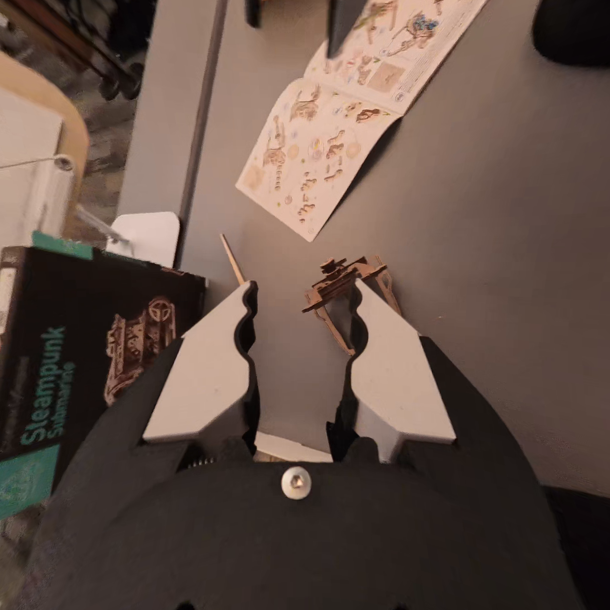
The depth of the spot at pixel column 134, row 172 is 42.8 centimeters.
The depth of the spot at pixel column 566, row 201 is 19.2 centimeters.
The depth of the spot at pixel column 244, row 320 is 10.2 centimeters.
The depth of the spot at pixel column 589, row 286 is 18.2 centimeters.
The depth of the spot at pixel column 470, row 219 is 21.8 centimeters.
The depth of the spot at pixel column 397, row 195 is 24.5 centimeters.
